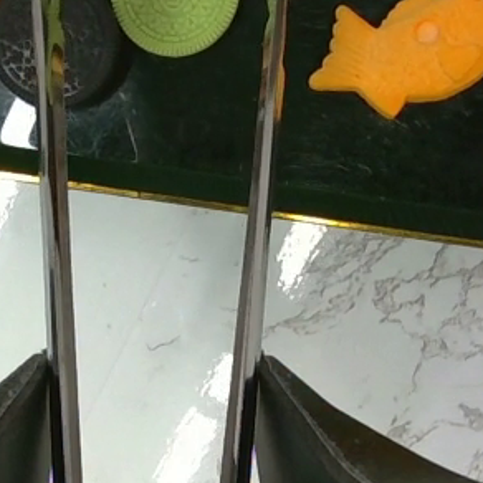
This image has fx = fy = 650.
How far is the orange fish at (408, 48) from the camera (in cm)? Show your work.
True span ≈ 3.3 cm
Edge pixels: (398, 3), (420, 101)
Span in pixels = √((420 − 398)² + (101 − 3)²) = 100 px
Depth = focal length × true span ÷ span in pixels = 650 × 3.3 ÷ 100 = 21.4 cm
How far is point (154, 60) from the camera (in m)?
0.230
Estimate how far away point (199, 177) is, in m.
0.235
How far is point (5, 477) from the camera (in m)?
0.099
